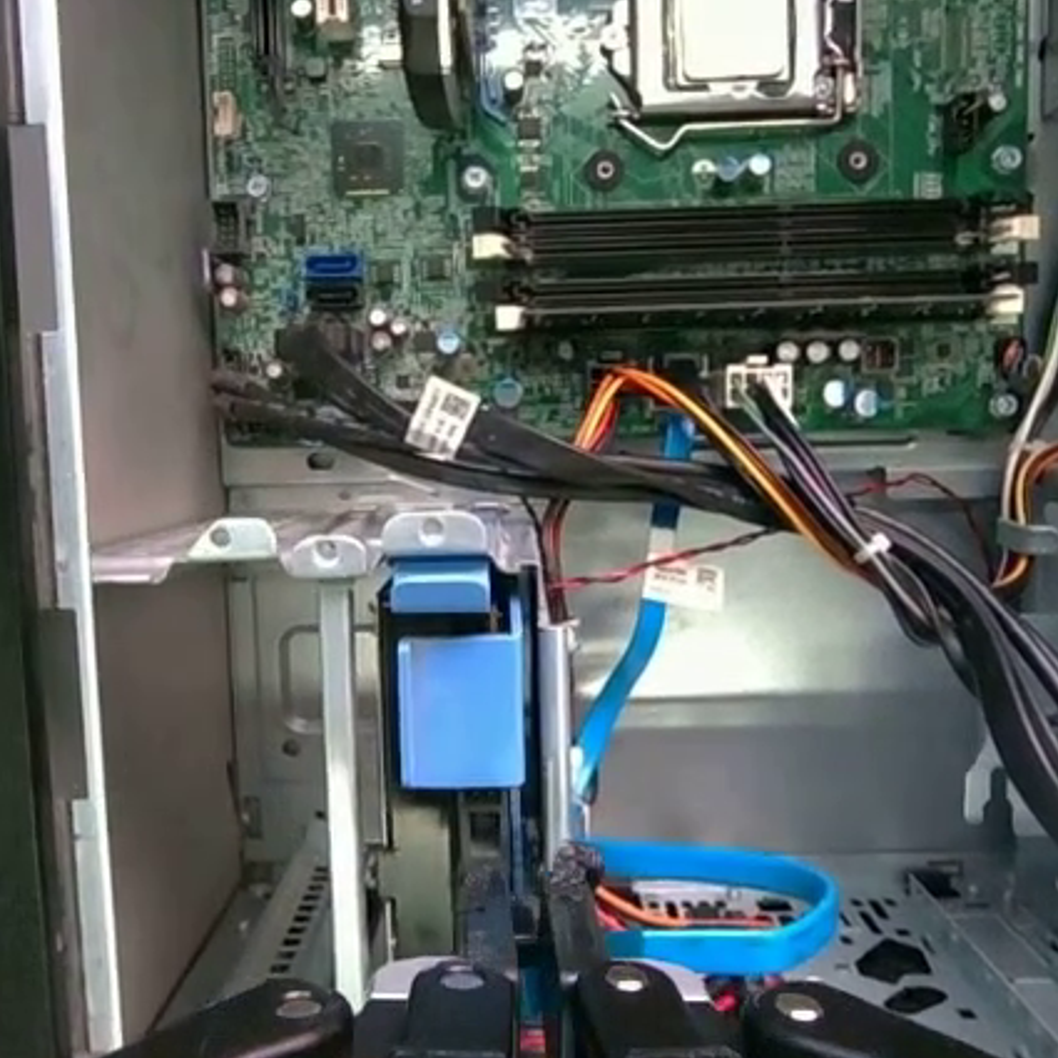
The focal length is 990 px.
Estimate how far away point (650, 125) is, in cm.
29.1
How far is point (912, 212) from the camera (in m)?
0.285
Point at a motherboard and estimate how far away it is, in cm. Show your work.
Position in the image: (529, 153)
Edges: (212, 174), (1024, 174)
Apparent size = 1024 - 212 = 812 px
True size ≈ 24.1 cm
Distance = focal length × true size / apparent size = 990 × 24.1 / 812 = 29.4 cm
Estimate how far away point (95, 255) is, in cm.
21.9
